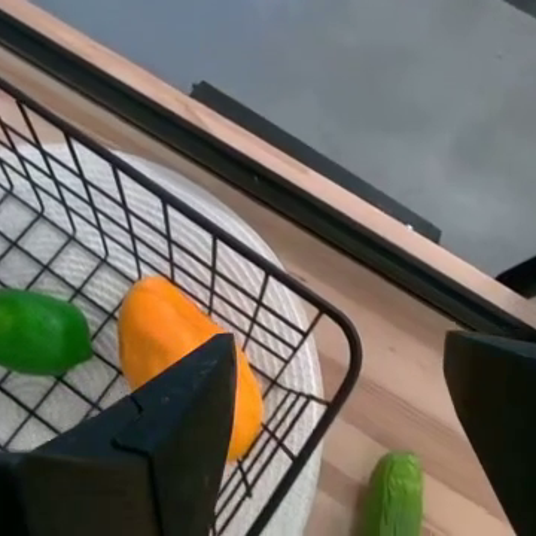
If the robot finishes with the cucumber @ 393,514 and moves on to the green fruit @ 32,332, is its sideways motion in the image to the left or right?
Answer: left
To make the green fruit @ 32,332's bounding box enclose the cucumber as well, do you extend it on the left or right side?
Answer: right
